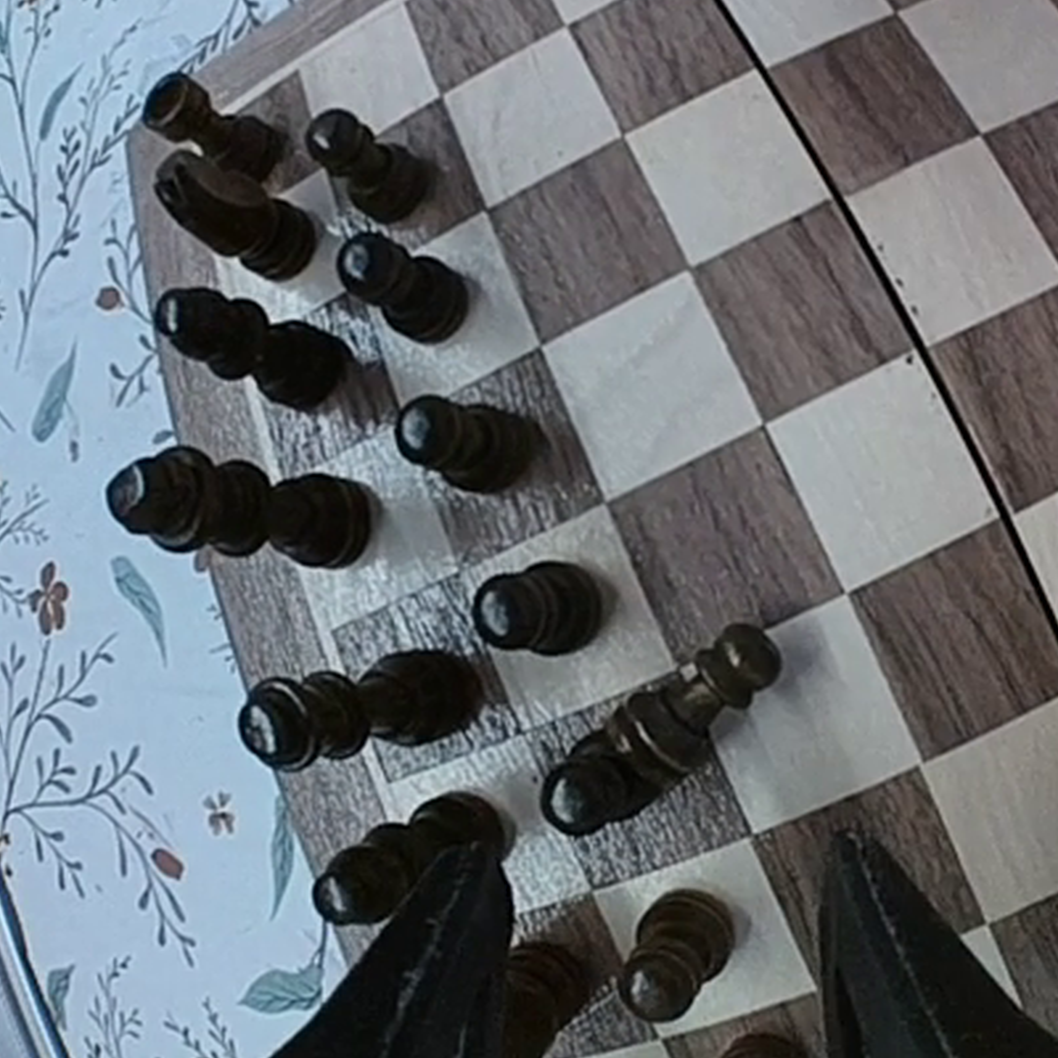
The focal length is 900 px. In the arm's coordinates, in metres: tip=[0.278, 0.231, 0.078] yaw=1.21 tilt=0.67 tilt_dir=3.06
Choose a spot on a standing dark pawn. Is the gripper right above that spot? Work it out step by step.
Standing dark pawn: at (678, 950)
Where the gripper would land: (720, 798)
Error right in the image ≈ -0.004 m
Error up in the image ≈ -0.021 m
Image right, in the arm's axes = (cos(yaw), sin(yaw)) = (cos(1.21), sin(1.21)) = (0.353, 0.936)
Image up, in the arm's axes = (-sin(yaw), cos(yaw)) = (-0.936, 0.353)
Move = error right × image right + error up × image up = -0.004 × (0.353, 0.936) + (-0.021) × (-0.936, 0.353) = (0.018, -0.011) m
Target = tip + move = (0.278, 0.231) + (0.018, -0.011) = (0.296, 0.220) m
Distance to move = √(0.018² + (-0.011)²) = 0.021 m
Lined up (within 0.02 m)? 0.021 ≥ 0.02, so no
